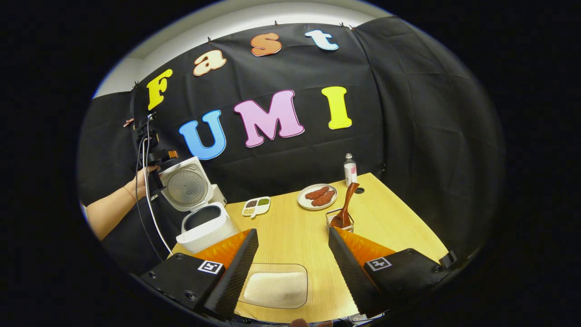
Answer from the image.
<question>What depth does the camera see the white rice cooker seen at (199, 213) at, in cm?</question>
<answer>Approx. 52.6 cm.</answer>
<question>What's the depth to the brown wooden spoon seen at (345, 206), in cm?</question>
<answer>Approx. 42.7 cm.</answer>
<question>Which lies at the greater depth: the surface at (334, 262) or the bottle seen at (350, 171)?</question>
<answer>The bottle seen at (350, 171).</answer>
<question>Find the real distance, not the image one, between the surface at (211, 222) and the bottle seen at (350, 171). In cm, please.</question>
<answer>Approx. 63.2 cm.</answer>
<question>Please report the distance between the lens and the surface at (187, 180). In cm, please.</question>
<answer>Approx. 50.7 cm.</answer>
